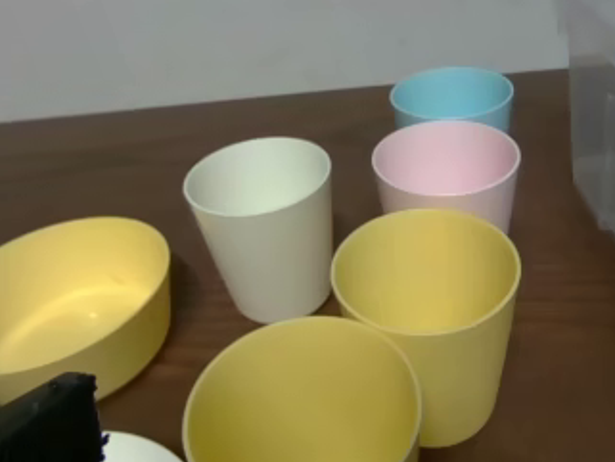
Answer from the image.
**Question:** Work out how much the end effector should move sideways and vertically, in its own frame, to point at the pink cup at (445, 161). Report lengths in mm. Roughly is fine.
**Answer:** 35 millimetres to the right, 75 millimetres down

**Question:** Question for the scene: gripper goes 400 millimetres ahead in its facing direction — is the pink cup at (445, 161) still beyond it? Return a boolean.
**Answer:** False

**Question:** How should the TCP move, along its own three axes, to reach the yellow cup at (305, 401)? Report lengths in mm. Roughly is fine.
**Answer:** 30 millimetres to the left, 111 millimetres down, 109 millimetres forward

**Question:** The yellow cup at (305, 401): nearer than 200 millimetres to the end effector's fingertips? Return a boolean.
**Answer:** True

